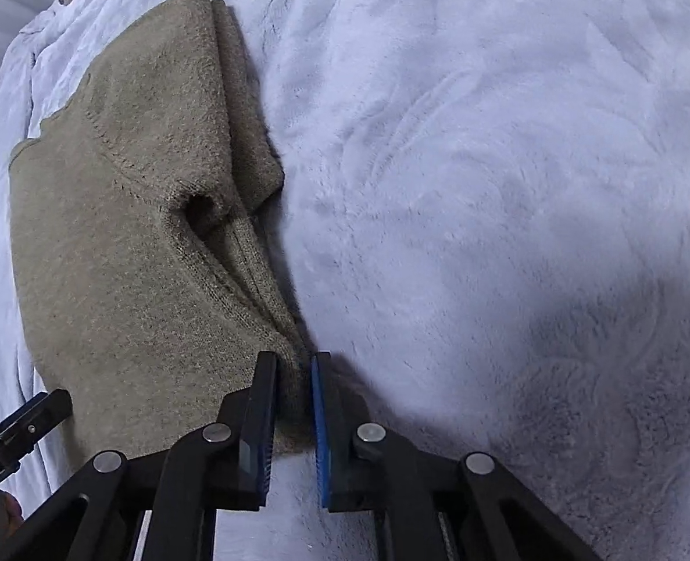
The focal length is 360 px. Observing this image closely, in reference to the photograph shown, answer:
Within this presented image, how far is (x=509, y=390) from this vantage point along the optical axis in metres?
0.091

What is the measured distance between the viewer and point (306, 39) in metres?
0.140

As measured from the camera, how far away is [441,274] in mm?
104

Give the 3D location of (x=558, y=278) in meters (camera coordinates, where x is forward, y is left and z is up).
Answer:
(0.087, -0.060, 0.000)

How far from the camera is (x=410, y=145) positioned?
0.112 meters

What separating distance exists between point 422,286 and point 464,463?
5.4cm

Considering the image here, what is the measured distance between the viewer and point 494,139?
0.099 metres

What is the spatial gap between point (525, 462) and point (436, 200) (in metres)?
0.083

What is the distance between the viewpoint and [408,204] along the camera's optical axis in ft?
0.365

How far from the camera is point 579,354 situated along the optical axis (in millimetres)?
82

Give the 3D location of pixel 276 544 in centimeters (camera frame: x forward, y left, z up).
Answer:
(11.4, 2.3, -10.7)

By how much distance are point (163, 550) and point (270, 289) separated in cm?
9.5

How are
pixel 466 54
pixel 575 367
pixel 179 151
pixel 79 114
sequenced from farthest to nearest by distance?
pixel 79 114
pixel 179 151
pixel 466 54
pixel 575 367

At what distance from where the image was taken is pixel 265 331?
0.385ft

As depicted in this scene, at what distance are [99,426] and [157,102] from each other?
17.6cm

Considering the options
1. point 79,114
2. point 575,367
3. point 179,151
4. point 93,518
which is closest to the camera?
point 93,518

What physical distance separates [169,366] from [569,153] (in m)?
0.165

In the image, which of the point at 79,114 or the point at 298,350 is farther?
the point at 79,114

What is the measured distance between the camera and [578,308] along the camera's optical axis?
8.3 centimetres

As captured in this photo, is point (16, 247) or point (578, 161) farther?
point (16, 247)

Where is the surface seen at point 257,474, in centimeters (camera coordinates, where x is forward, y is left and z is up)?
(6.5, 1.7, -4.0)

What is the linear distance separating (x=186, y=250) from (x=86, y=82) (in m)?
0.192

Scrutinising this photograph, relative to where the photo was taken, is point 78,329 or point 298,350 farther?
point 78,329
